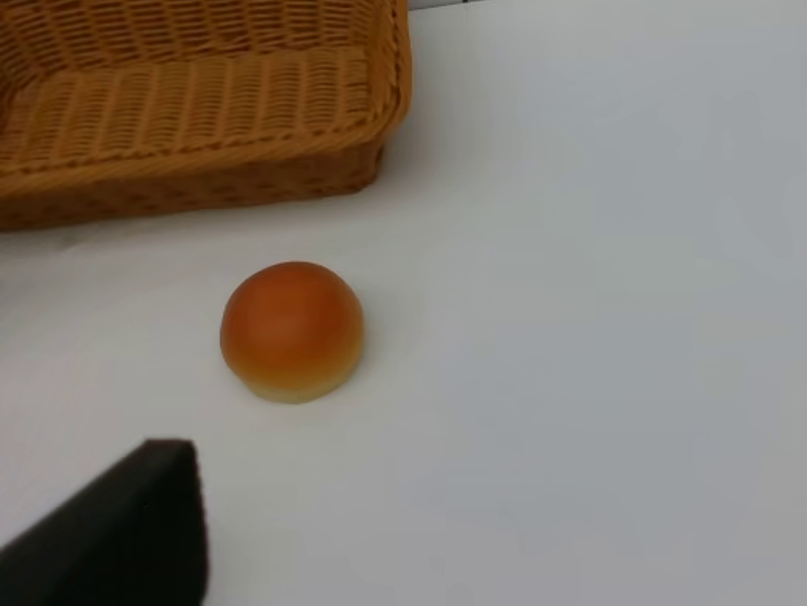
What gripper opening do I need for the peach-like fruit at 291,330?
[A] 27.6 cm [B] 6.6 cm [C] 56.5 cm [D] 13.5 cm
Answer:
[B] 6.6 cm
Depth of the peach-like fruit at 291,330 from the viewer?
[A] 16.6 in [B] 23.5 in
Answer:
[A] 16.6 in
